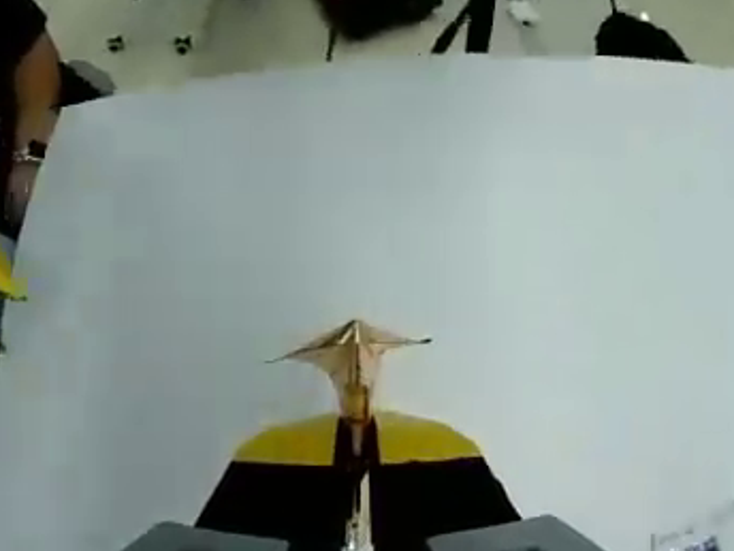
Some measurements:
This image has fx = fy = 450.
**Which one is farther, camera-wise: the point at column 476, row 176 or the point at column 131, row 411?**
point at column 476, row 176

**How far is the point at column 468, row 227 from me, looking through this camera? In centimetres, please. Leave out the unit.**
21.2

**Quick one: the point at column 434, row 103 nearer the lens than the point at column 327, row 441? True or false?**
False.

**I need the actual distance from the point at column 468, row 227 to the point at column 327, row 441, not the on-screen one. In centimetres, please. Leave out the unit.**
14.0

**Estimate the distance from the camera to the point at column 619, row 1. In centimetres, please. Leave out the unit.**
131.2

